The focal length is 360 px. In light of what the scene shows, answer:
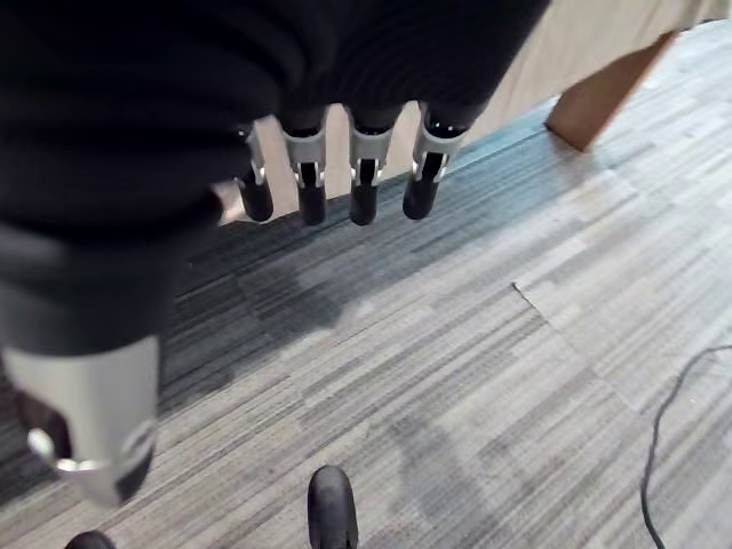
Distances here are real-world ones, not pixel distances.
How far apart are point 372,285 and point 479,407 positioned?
298mm

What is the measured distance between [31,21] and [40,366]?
0.06m

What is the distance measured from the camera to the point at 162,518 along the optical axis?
51.3 cm

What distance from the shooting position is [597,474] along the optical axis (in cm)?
57.5

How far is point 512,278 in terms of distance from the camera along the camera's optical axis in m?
0.75

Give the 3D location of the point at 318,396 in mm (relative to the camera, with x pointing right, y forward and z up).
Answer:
(-67, 605, -172)

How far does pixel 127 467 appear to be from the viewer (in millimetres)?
88

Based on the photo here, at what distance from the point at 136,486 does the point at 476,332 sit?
0.65m

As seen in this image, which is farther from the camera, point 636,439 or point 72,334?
point 636,439

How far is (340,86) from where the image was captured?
7.4cm

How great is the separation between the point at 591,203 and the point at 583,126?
22.1cm

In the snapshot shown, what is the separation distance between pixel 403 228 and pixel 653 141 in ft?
2.52

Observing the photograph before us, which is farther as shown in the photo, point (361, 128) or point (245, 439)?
point (245, 439)

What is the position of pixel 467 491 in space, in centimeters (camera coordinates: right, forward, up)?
(16.8, 55.4, -30.3)

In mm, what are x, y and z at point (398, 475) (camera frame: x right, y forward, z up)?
(63, 558, -280)

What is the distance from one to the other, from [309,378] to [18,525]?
1.484 feet

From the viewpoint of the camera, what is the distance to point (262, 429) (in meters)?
0.58

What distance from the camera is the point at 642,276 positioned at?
769mm

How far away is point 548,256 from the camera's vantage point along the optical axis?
780 mm

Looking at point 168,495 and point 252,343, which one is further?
point 252,343

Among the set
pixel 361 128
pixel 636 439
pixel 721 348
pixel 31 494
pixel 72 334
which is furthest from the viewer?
pixel 721 348

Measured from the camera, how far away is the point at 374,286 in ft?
2.36

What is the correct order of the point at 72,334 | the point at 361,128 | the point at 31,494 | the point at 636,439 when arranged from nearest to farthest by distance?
the point at 72,334 < the point at 361,128 < the point at 31,494 < the point at 636,439
